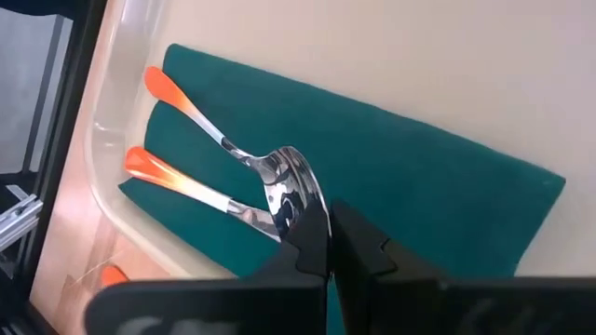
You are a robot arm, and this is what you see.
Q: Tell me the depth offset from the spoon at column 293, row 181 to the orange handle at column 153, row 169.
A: It's 82 mm farther away.
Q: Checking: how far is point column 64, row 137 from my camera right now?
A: Point column 64, row 137 sits about 274 mm away.
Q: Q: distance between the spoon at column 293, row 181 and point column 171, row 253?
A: That's roughly 117 mm.
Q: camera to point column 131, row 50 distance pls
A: Roughly 215 mm.
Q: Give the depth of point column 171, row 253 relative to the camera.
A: Roughly 197 mm.
